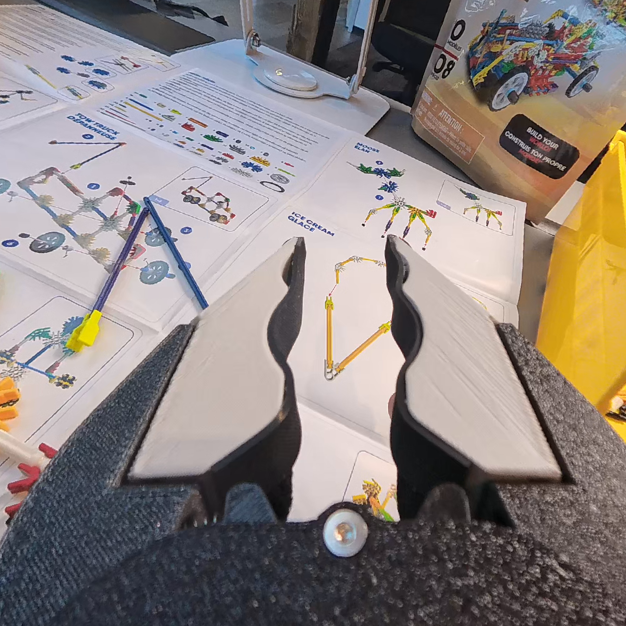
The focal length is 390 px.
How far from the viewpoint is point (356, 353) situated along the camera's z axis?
217 millimetres

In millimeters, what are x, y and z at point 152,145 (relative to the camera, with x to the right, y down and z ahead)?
(-121, -132, 305)

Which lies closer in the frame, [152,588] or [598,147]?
[152,588]

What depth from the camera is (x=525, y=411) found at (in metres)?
0.07

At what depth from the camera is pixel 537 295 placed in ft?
0.94

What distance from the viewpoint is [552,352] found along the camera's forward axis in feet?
0.67

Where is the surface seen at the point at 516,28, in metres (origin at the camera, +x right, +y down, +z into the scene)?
(0.190, -0.265, 0.320)

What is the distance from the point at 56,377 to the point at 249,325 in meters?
0.13

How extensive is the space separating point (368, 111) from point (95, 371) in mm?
404

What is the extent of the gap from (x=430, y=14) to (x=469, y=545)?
2.35 m

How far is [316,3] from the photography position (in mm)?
2110

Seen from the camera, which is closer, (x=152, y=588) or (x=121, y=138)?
(x=152, y=588)

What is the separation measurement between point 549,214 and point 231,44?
0.43 metres

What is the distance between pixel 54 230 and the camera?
9.20 inches

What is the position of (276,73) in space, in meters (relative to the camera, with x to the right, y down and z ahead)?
(-0.039, -0.278, 0.432)

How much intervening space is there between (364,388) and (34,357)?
0.495ft

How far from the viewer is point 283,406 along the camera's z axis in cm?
7.6

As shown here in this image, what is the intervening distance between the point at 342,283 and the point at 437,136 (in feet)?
0.88

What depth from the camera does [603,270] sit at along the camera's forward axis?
0.600 ft

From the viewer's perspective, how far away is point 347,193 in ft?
1.04
